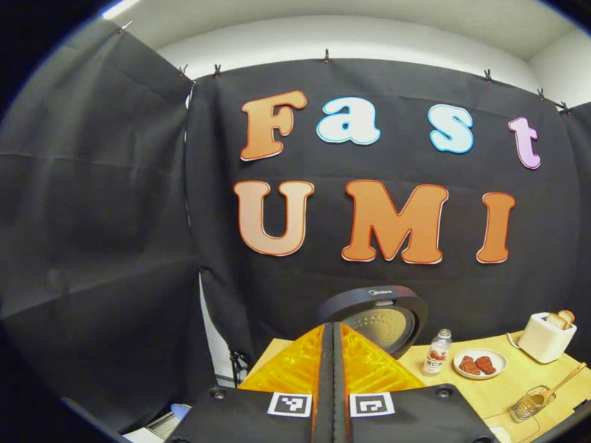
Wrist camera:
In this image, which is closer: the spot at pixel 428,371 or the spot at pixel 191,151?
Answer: the spot at pixel 428,371
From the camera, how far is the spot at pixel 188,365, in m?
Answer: around 0.791 meters
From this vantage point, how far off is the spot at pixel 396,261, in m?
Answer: around 0.743 meters
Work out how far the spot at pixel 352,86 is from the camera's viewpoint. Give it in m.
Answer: around 0.788 meters
